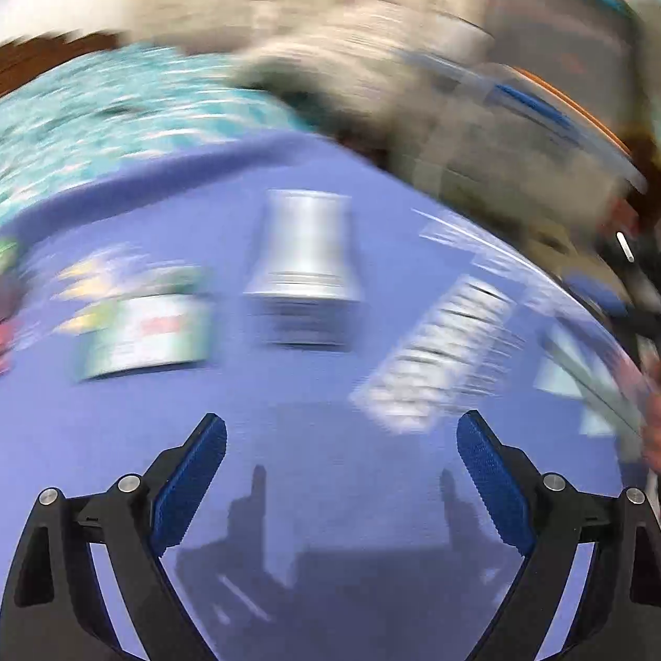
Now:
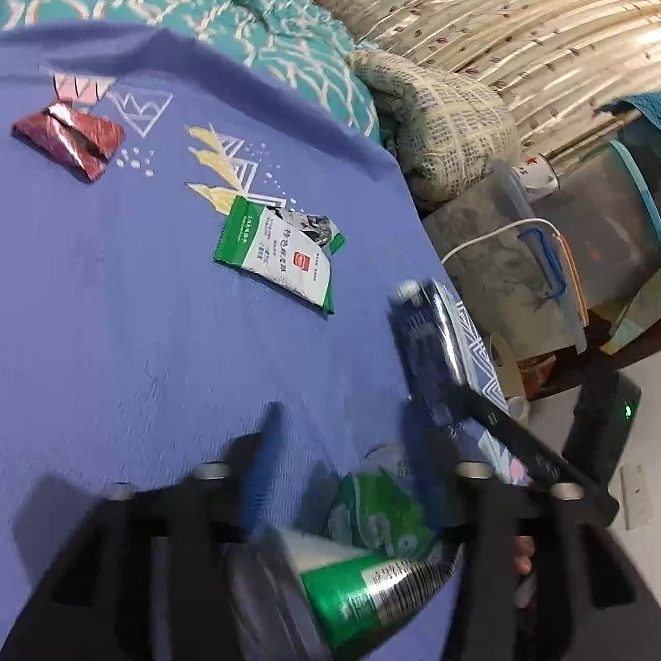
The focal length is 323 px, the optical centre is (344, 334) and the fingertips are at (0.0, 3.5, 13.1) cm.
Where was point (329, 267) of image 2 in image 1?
[209, 307]
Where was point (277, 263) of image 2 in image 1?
[141, 346]
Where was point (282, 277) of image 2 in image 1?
[146, 357]
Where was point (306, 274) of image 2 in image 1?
[174, 336]
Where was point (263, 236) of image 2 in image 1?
[122, 329]
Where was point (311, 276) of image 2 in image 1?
[180, 334]
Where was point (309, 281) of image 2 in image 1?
[177, 341]
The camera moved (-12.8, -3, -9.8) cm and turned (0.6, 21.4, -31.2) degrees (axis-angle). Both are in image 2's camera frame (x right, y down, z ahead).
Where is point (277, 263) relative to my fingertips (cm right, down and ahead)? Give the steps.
Same point in image 1: (141, 346)
Lens distortion: too large to triangulate
Estimated depth ≈ 21.9 cm
Right of the camera ≈ -4.7 cm
Down from the camera ≈ -5.0 cm
From the fingertips = (right, down, depth) − fingertips = (-4.7, -5.0, 21.9) − (0.0, 3.5, 13.1) = (-4.7, -8.5, 8.8) cm
Between the fingers? no
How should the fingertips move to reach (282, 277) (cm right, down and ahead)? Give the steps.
Same point in image 1: (146, 357)
Lens distortion: too large to triangulate
Estimated depth ≈ 21.8 cm
Right of the camera ≈ -4.3 cm
Down from the camera ≈ -4.0 cm
From the fingertips = (right, down, depth) − fingertips = (-4.3, -4.0, 21.8) − (0.0, 3.5, 13.1) = (-4.3, -7.5, 8.7) cm
Between the fingers? no
